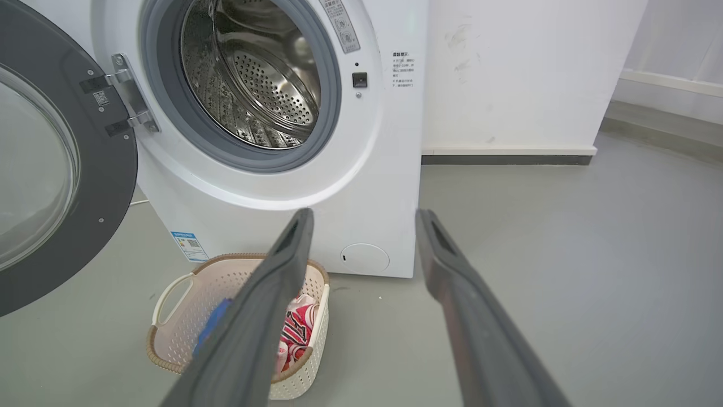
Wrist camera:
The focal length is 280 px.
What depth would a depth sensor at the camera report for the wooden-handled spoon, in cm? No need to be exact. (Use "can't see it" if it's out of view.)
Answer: can't see it
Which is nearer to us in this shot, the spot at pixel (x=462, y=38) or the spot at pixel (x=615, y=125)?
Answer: the spot at pixel (x=462, y=38)
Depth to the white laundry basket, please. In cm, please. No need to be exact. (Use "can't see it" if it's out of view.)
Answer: approx. 61 centimeters
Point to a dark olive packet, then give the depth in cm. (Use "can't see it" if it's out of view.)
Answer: can't see it
